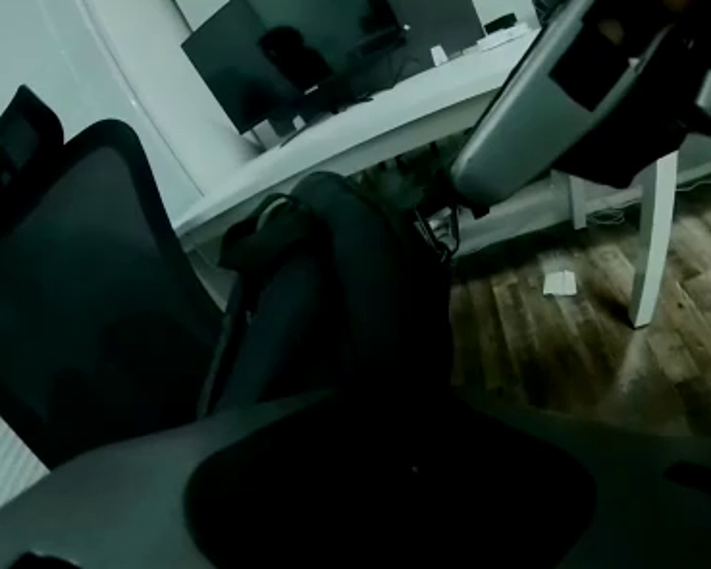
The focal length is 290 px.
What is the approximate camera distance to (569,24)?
0.05 m

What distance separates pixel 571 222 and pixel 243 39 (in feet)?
4.74

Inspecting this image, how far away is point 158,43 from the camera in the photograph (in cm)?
82.8

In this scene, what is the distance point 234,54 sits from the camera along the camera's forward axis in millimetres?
716

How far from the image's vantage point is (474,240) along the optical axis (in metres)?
1.29

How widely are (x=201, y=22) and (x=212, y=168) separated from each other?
2.300 ft

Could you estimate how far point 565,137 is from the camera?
0.07 meters

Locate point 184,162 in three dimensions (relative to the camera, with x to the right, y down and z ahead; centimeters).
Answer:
(-63.8, -42.6, 93.9)

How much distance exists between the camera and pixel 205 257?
976 mm

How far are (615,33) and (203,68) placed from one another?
111.0 centimetres

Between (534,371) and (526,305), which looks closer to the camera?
(534,371)

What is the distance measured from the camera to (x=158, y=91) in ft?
2.77

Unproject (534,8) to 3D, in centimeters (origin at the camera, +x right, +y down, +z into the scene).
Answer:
(65.5, -101.4, 67.4)

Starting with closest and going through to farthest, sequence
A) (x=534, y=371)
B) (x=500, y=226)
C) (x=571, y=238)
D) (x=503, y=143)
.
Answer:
1. (x=503, y=143)
2. (x=534, y=371)
3. (x=571, y=238)
4. (x=500, y=226)

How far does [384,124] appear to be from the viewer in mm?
415

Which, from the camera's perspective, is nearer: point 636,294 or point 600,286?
point 636,294

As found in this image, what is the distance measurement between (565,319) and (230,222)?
1.02 metres

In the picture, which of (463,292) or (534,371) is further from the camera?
(463,292)

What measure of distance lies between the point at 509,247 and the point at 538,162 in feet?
4.20

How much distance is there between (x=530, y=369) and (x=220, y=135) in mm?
1447

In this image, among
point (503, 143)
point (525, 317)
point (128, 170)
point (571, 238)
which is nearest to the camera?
point (503, 143)

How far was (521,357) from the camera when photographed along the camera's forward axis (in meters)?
0.83

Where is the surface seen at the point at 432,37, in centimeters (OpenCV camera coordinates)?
(23.3, -77.9, 70.8)
